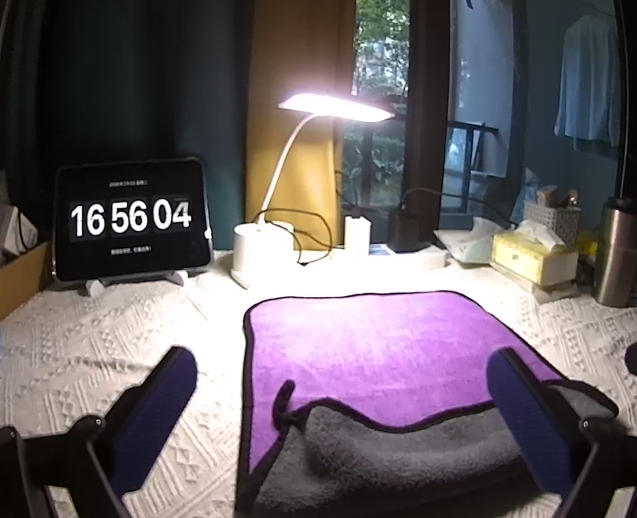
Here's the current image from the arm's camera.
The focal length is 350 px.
the tissue box located at (535, 255) vs the purple towel located at (387, 346) depth delta: 9.0 centimeters.
measured distance the point at (388, 515) to the tissue box located at (535, 255): 41.2 centimeters.
depth to the tablet clock located at (131, 219): 45.7 centimeters.
which farther the point at (429, 391) vs the steel flask located at (620, 251): The steel flask located at (620, 251).
the lit desk lamp located at (335, 106) z-depth: 36.3 centimeters.
